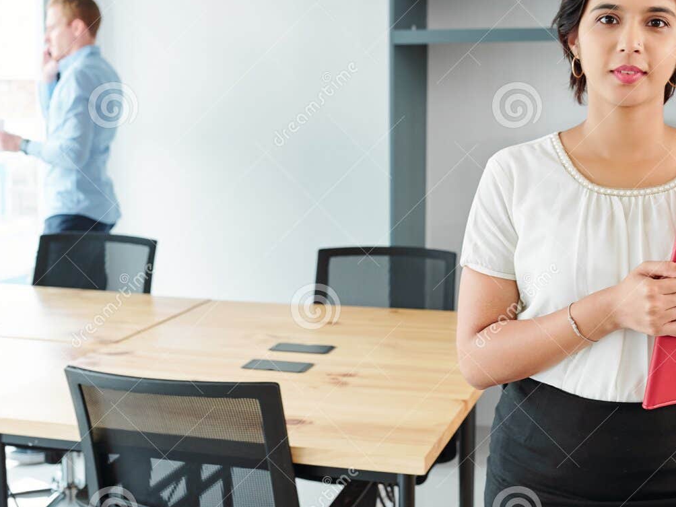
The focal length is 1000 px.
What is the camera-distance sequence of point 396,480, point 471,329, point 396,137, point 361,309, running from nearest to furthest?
point 471,329 < point 396,480 < point 361,309 < point 396,137

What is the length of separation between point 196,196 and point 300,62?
856mm

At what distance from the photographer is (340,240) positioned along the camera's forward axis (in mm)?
4737

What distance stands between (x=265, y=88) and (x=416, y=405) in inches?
110

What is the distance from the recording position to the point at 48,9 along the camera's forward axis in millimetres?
4162

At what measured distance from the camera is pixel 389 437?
2046mm

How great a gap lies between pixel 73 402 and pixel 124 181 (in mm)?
3109

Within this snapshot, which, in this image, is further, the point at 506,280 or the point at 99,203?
the point at 99,203

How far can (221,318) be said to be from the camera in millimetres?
3117

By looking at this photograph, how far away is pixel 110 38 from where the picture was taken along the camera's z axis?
196 inches

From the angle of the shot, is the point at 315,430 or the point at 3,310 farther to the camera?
the point at 3,310

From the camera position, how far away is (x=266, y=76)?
186 inches

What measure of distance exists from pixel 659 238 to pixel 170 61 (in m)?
3.86

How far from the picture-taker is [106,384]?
6.31 ft

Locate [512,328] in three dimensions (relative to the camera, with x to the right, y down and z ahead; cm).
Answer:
(24, 10, 136)

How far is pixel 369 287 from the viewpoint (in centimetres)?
328

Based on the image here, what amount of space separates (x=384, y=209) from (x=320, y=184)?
337 mm

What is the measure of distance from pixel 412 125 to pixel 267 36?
912 millimetres

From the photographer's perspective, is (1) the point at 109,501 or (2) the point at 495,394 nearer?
(1) the point at 109,501

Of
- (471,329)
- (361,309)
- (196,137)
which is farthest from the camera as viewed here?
(196,137)

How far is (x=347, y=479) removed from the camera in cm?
207

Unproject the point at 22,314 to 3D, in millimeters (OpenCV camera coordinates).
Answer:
(-967, 185, 3185)

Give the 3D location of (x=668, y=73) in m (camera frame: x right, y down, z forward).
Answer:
(0.46, -0.25, 1.35)
